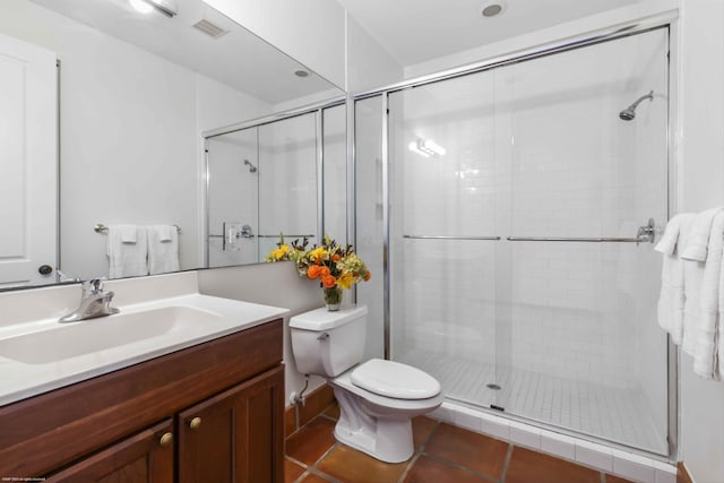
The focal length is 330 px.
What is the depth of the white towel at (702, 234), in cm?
90.4
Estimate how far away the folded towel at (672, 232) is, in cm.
109.0
